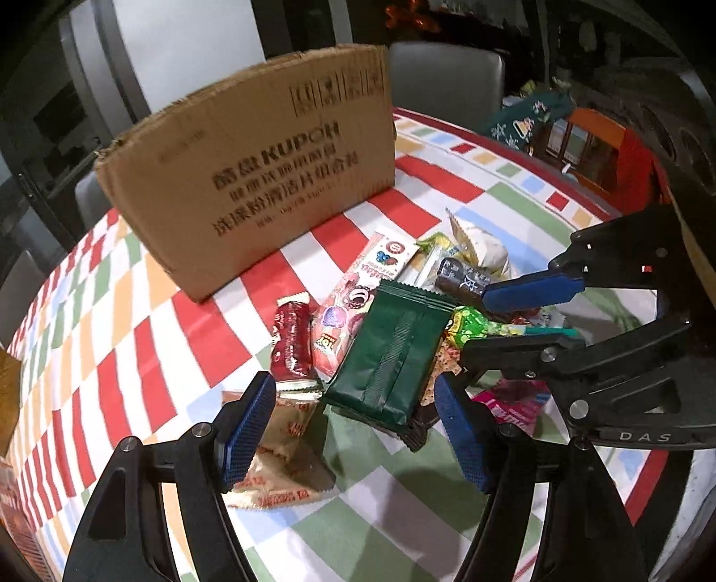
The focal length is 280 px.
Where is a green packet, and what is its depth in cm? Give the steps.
Pixel: (389, 354)
Opposite edges: (355, 339), (429, 368)
Size in pixels = √((429 - 355)² + (368 - 339)²) = 79 px
True size ≈ 4.5 cm
Distance from the camera = focal length · true size / size in pixels = 280 · 4.5 / 79 = 15.9 cm
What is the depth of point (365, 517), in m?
0.122
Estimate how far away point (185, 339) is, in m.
0.200
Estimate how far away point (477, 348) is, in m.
0.114
